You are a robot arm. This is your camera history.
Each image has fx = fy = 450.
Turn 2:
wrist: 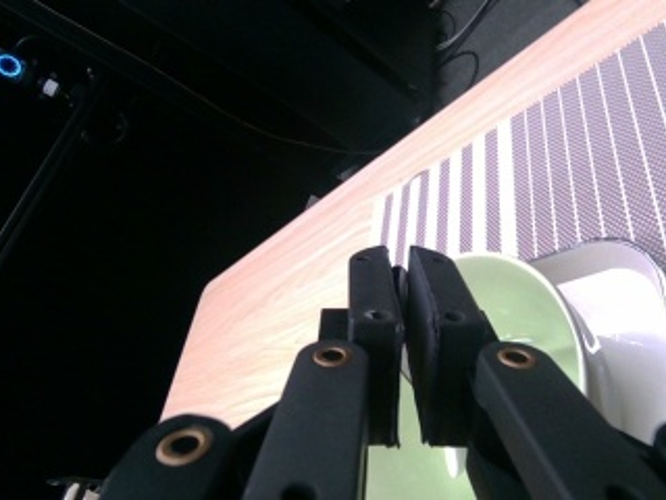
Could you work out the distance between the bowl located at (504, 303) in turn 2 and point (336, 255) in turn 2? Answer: around 0.27 m
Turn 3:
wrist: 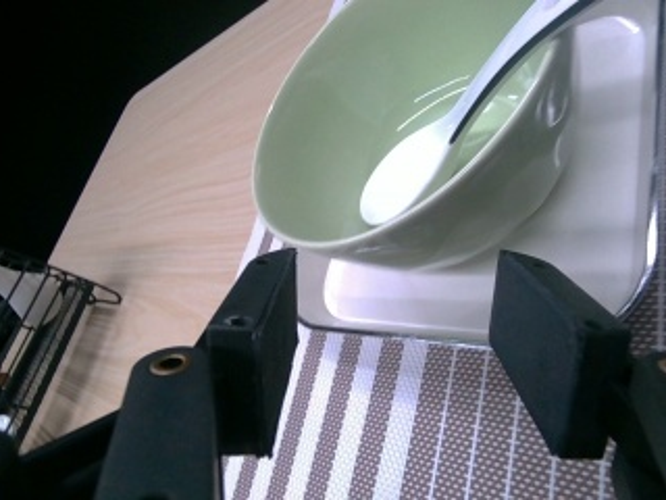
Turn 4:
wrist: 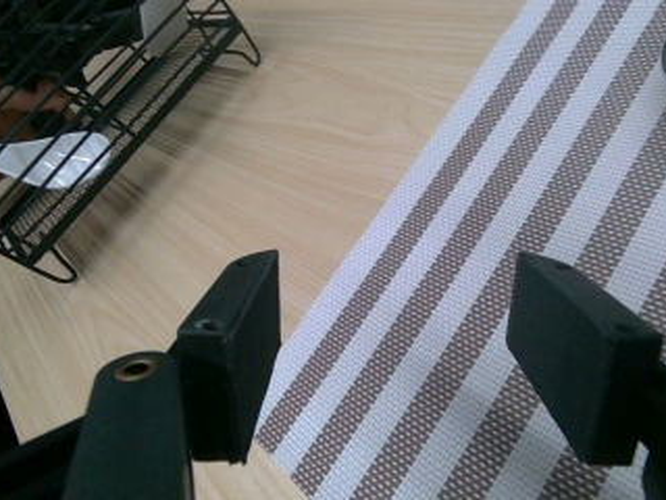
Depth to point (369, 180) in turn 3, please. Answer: around 0.21 m
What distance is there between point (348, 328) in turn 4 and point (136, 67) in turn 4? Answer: around 0.37 m
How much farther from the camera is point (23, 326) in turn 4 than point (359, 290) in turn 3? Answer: 0.09 m
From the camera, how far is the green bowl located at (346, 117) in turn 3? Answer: around 0.20 m
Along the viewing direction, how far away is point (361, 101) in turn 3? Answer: around 0.20 m
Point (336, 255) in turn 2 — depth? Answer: around 0.46 m
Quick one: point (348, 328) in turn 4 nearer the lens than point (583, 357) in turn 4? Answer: no
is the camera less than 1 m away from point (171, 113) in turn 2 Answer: no
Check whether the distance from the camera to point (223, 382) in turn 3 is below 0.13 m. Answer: yes
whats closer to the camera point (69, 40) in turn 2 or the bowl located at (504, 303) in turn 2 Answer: the bowl located at (504, 303) in turn 2
